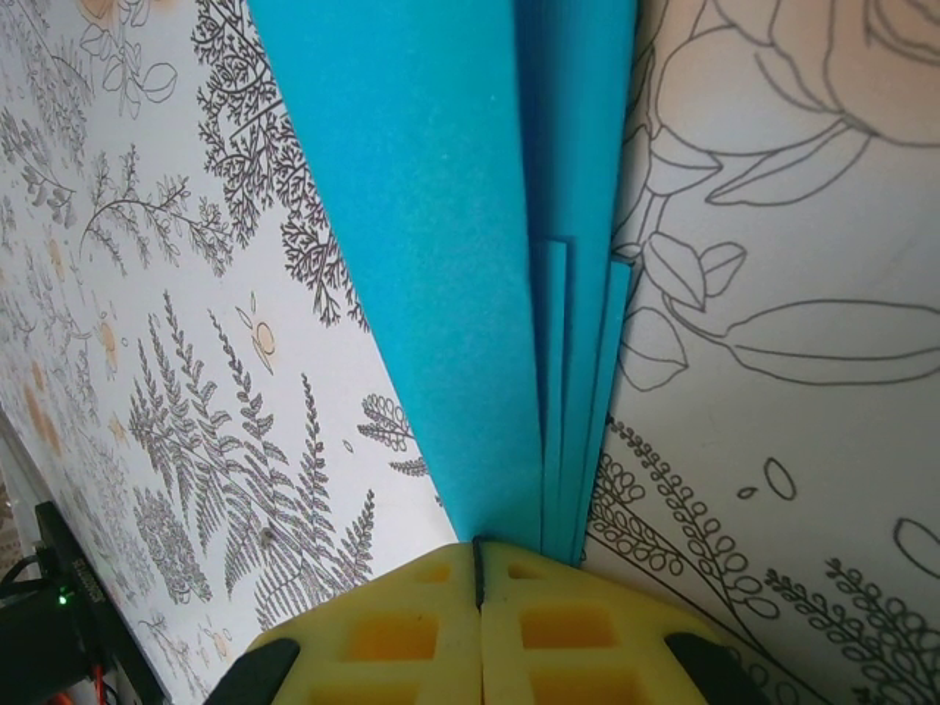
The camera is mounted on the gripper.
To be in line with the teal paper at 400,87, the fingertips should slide 0.9 cm to the left.
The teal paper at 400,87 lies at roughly 6.4 cm from the camera.
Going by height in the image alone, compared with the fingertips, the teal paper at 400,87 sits higher.
